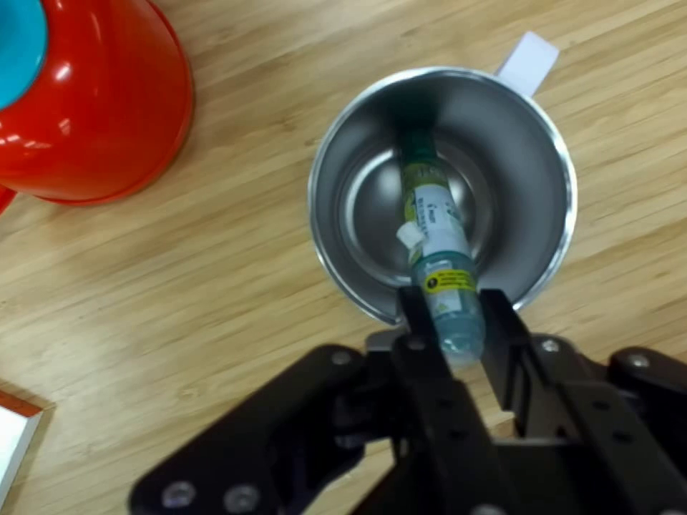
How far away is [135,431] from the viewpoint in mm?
277

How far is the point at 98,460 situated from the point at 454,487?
0.261 m

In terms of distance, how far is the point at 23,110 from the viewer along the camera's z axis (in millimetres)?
190

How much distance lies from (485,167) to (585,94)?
82 mm

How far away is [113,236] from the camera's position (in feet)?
0.896

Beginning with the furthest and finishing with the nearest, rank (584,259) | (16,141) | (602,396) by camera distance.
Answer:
1. (584,259)
2. (16,141)
3. (602,396)

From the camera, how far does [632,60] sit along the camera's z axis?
0.836 ft

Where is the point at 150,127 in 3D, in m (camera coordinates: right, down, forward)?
(-0.084, -0.056, 0.231)

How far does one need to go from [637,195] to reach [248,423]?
9.28 inches

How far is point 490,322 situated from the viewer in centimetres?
15.1

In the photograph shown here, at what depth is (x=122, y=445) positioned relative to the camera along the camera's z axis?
278 millimetres

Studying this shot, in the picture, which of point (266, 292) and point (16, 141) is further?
point (266, 292)

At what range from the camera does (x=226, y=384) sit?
0.896ft

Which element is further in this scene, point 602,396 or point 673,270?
point 673,270

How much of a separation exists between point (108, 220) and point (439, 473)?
0.243 meters

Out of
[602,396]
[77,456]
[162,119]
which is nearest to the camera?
[602,396]

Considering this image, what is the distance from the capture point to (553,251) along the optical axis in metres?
0.182

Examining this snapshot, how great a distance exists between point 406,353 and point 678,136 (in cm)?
21.6

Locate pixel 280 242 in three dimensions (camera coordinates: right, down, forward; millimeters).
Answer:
(-32, -8, 268)

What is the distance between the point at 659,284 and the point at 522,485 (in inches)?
8.55

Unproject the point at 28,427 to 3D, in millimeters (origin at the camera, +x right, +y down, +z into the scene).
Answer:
(-158, 86, 269)

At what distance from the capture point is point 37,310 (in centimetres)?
27.7

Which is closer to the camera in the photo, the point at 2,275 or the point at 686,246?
the point at 686,246
